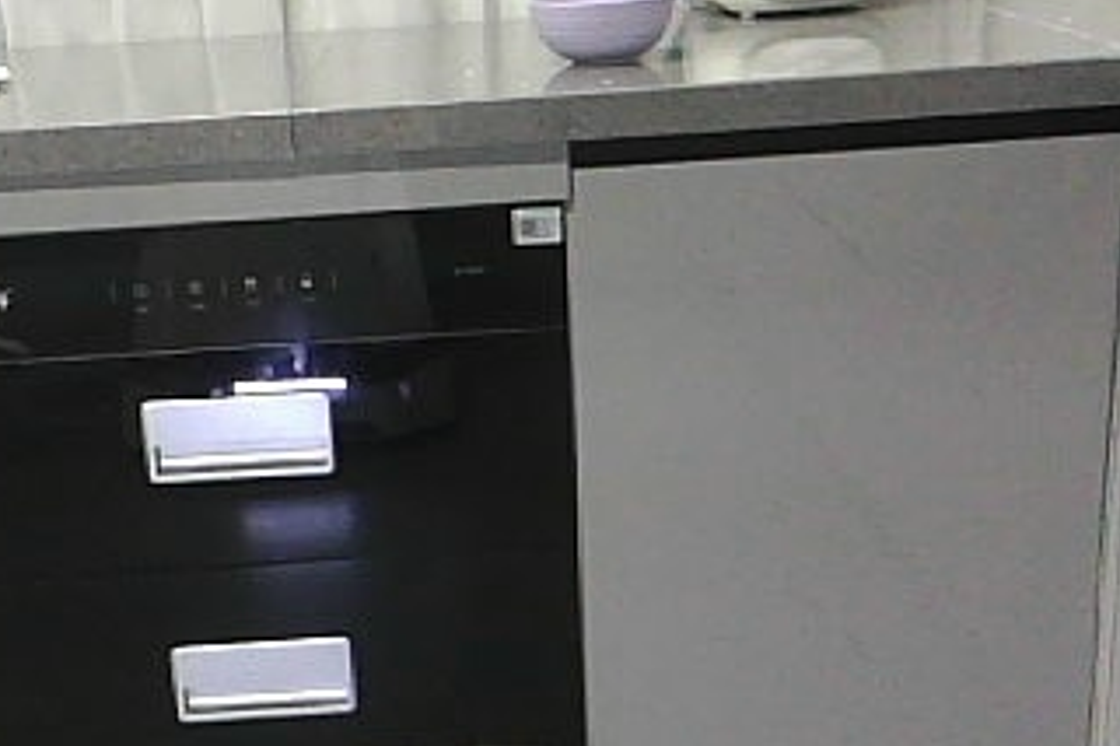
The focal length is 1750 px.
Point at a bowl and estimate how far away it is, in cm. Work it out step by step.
Position in the image: (589, 26)
Endpoints: (537, 24), (666, 24)
Apparent size = 666 - 537 = 129 px
Real size ≈ 11.4 cm
Distance = focal length · real size / apparent size = 1750 · 11.4 / 129 = 154.7 cm
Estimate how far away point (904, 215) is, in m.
1.463
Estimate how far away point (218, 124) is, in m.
1.421
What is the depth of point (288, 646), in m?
1.606
